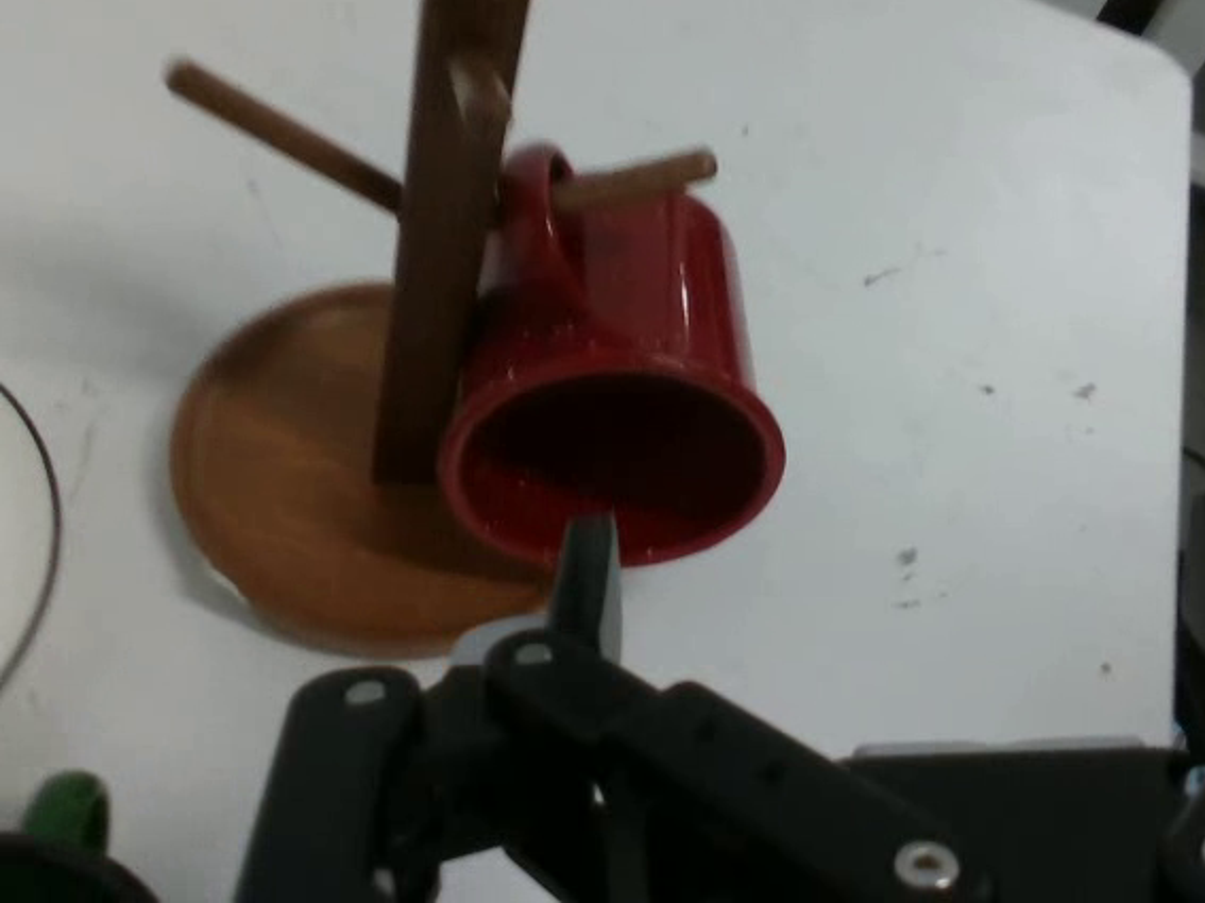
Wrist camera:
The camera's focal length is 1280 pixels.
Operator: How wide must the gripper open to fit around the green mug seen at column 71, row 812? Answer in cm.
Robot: I'd put it at 1.9 centimeters.
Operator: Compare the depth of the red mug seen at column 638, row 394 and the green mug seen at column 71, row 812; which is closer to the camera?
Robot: Closer: the green mug
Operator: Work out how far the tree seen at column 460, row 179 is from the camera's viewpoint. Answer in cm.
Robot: Looks like 31.8 centimeters.
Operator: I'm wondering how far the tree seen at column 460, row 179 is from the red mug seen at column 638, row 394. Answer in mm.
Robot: About 130 millimeters apart.
